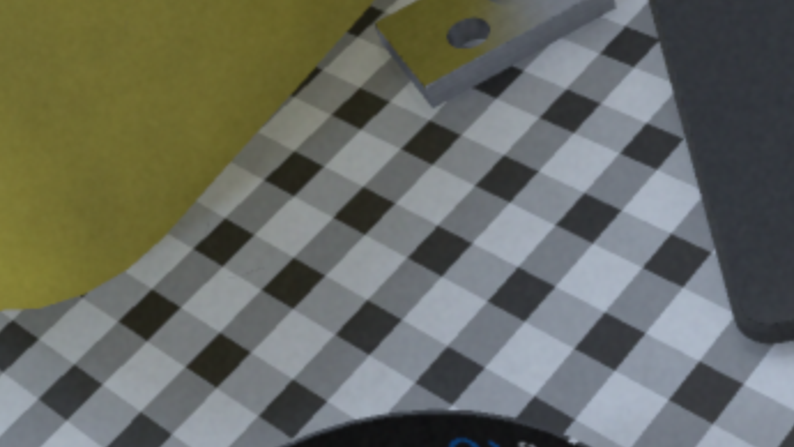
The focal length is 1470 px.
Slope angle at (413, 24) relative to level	0°
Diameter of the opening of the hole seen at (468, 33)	0.015 m
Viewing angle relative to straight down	43°
